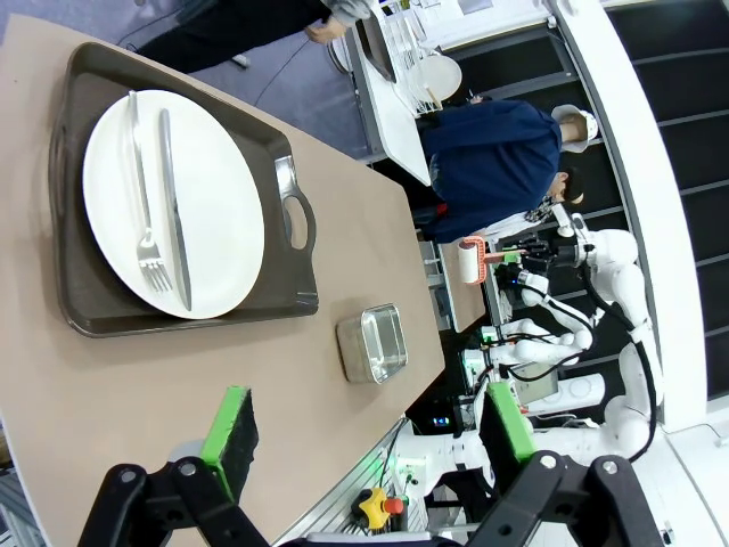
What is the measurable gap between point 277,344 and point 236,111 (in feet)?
1.05

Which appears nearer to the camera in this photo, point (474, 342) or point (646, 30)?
point (474, 342)

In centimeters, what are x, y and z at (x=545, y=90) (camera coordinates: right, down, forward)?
(196.1, -203.6, 384.7)

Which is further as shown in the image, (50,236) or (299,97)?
(299,97)

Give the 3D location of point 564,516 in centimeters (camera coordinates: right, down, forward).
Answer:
(5.3, 6.2, 8.7)

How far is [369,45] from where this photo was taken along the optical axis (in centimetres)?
133.1

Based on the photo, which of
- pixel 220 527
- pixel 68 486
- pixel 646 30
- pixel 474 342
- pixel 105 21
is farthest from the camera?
pixel 646 30

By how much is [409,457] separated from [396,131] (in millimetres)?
1095

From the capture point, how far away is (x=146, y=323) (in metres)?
0.34

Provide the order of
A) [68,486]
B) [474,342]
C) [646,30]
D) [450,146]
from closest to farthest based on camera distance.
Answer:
[68,486] < [450,146] < [474,342] < [646,30]

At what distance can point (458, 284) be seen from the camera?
2.35 metres

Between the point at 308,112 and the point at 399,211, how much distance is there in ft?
5.49

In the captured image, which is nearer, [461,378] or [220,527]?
[220,527]

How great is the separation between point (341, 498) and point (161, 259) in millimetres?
696

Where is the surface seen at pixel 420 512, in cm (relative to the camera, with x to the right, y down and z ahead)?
(18.9, 76.0, 120.1)

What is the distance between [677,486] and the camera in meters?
2.44

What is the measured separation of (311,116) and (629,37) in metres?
3.59

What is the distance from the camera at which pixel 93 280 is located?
1.010 feet

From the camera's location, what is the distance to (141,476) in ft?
0.30

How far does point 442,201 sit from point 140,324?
6.038 ft

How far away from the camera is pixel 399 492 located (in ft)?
3.46

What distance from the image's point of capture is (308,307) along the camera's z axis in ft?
1.91

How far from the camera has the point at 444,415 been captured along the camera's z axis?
2228 millimetres
